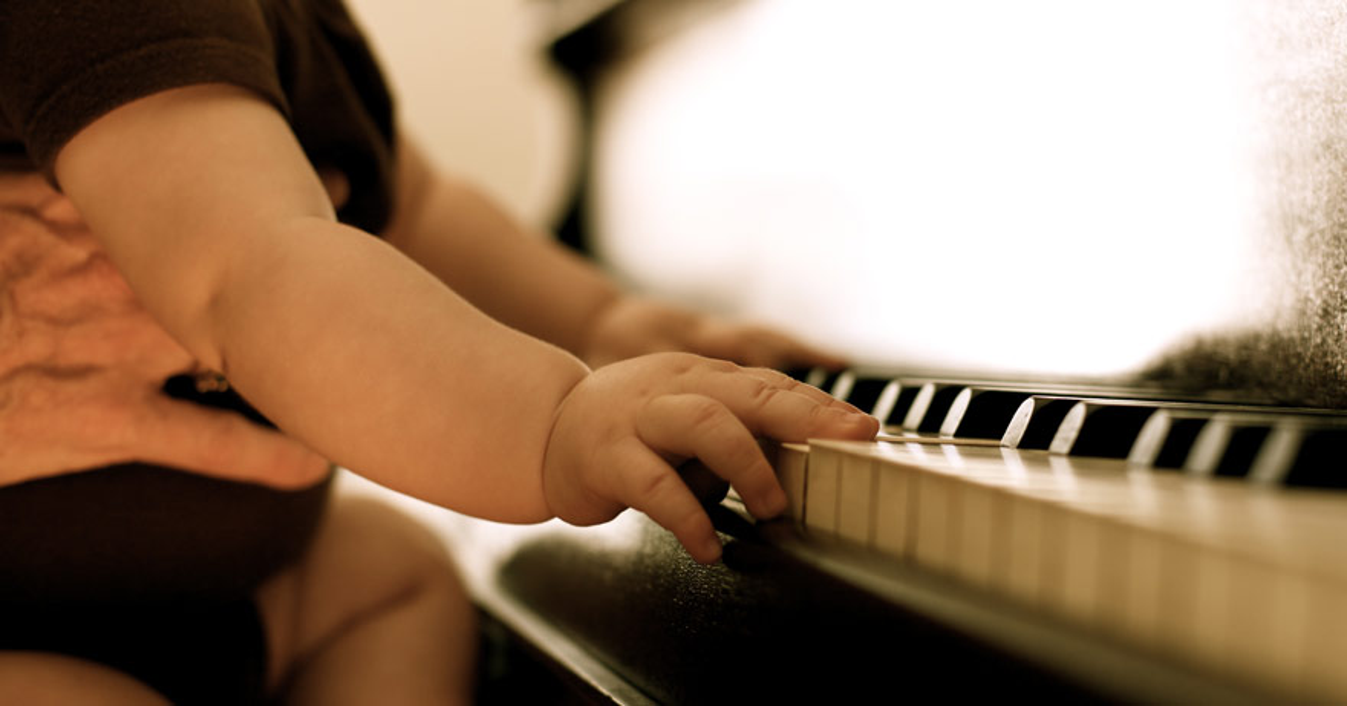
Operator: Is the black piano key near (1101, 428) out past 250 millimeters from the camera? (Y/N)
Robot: Y
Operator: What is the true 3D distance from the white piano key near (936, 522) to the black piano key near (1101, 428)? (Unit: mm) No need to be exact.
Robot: Approximately 101 millimeters
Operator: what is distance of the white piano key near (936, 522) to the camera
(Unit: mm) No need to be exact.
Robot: Approximately 386 millimeters
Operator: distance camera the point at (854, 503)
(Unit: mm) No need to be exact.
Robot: Approximately 415 millimeters
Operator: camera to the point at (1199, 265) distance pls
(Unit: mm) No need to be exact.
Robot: Approximately 595 millimeters
